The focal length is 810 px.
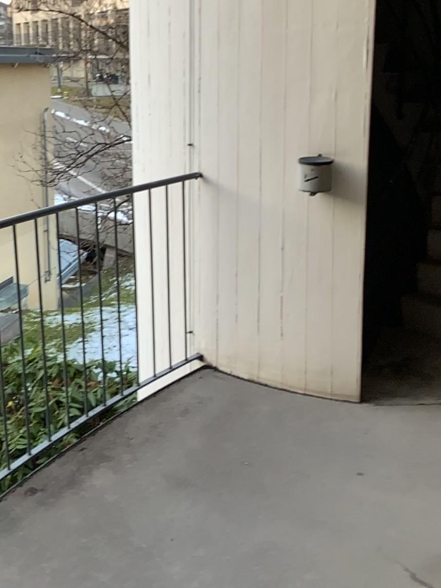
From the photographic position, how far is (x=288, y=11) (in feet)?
11.7

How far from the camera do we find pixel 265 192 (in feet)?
12.6

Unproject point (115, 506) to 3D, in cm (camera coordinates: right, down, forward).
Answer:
(-38, 76, 300)

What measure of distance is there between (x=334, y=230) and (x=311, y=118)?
0.52 metres

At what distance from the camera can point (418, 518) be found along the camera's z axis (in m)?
3.00

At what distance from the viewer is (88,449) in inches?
134

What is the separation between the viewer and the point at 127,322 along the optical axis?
3788 mm

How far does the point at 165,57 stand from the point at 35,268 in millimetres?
1431

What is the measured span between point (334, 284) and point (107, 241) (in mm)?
1063

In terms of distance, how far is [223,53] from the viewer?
378 centimetres

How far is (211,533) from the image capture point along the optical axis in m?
2.87

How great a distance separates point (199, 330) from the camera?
4282mm

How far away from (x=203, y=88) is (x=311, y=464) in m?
1.81

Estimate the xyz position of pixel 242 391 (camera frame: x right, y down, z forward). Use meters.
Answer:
(0.10, 0.47, 4.02)

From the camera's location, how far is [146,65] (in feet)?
13.6

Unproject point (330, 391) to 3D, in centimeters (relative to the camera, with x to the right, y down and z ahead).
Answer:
(51, 45, 394)
